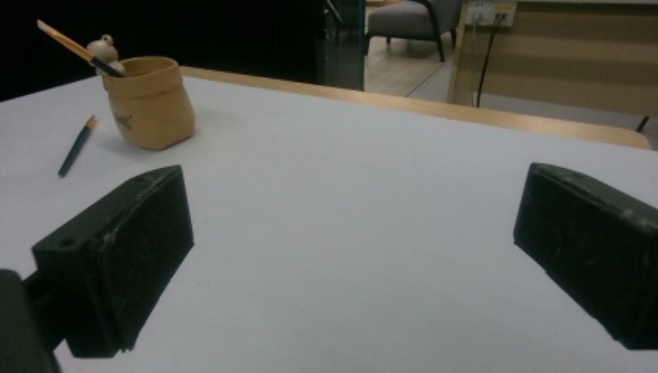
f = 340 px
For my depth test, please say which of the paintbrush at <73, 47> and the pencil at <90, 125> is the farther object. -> The pencil
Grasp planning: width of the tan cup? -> About 7.2 cm
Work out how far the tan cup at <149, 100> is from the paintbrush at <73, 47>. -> About 7.0 cm
